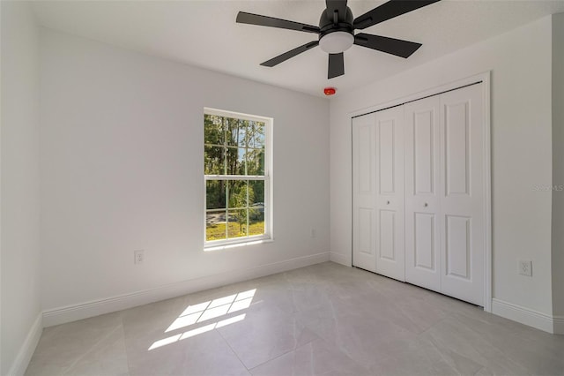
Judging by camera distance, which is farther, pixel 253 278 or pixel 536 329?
pixel 253 278

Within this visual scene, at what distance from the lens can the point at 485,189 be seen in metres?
2.43

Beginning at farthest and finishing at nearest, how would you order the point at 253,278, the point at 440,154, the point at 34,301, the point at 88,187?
the point at 253,278, the point at 440,154, the point at 88,187, the point at 34,301

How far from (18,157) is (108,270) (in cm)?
122

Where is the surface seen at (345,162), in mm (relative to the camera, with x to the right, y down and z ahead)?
(931, -366, 3855)

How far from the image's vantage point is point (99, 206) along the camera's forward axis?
2398 mm

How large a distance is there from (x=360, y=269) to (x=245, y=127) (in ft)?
8.06

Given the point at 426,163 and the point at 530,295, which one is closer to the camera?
the point at 530,295

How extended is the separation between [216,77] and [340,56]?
1573mm

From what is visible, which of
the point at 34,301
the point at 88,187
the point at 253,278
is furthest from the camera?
the point at 253,278

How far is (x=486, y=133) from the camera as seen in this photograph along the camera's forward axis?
2.42 m

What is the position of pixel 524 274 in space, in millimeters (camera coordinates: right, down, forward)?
(2022, 716, 2203)

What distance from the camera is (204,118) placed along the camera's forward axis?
3.00 metres

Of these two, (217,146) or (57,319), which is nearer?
(57,319)

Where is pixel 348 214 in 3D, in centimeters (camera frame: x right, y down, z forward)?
(96, 39, 383)

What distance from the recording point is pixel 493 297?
7.77ft

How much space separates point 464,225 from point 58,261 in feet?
12.2

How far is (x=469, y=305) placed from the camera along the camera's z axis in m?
2.51

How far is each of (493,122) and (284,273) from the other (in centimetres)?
278

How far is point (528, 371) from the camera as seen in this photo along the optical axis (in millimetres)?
1638

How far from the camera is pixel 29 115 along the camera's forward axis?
76.0 inches

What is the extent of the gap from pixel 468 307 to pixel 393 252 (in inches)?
36.3

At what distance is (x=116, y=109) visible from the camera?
97.7 inches
